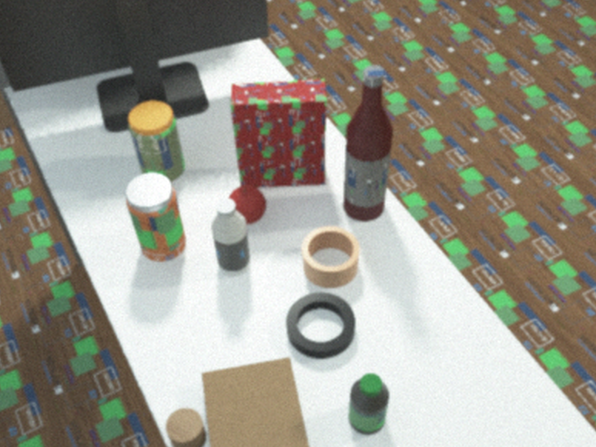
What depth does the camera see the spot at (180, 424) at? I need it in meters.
1.00 m

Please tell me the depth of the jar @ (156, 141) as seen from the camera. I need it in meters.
1.27 m

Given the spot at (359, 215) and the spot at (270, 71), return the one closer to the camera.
the spot at (359, 215)

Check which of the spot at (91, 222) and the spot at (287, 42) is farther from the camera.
the spot at (287, 42)

